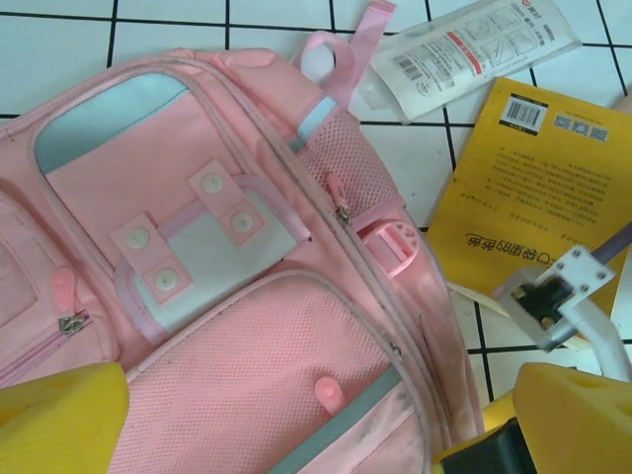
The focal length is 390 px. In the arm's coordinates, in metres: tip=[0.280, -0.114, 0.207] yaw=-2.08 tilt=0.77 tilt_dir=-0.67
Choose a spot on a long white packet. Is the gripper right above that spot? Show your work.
Long white packet: pixel (474, 44)
Going straight down, the gripper lands at: (282, 369)
Offset right in the picture ~ 0.186 m
Offset up in the picture ~ 0.302 m
Picture right, in the arm's axes = (cos(yaw), sin(yaw)) = (cos(-2.08), sin(-2.08)) = (-0.487, -0.873)
Picture up, in the arm's axes = (-sin(yaw), cos(yaw)) = (0.873, -0.487)
Move = offset right * picture right + offset up * picture up = 0.186 * (-0.487, -0.873) + 0.302 * (0.873, -0.487) = (0.173, -0.309) m
Goal = tip + move = (0.280, -0.114) + (0.173, -0.309) = (0.453, -0.423) m
Length of the move = sqrt(0.173**2 + (-0.309)**2) = 0.354 m
Lined up (within 0.02 m)? 0.354 >= 0.02, so no
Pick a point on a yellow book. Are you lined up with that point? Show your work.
Yellow book: pixel (533, 197)
Going straight down, the gripper lands at: (282, 369)
Offset right in the picture ~ 0.208 m
Offset up in the picture ~ 0.134 m
Picture right, in the arm's axes = (cos(yaw), sin(yaw)) = (cos(-2.08), sin(-2.08)) = (-0.487, -0.873)
Picture up, in the arm's axes = (-sin(yaw), cos(yaw)) = (0.873, -0.487)
Move = offset right * picture right + offset up * picture up = 0.208 * (-0.487, -0.873) + 0.134 * (0.873, -0.487) = (0.016, -0.247) m
Goal = tip + move = (0.280, -0.114) + (0.016, -0.247) = (0.296, -0.361) m
Length of the move = sqrt(0.016**2 + (-0.247)**2) = 0.248 m
Lined up (within 0.02 m)? 0.248 >= 0.02, so no
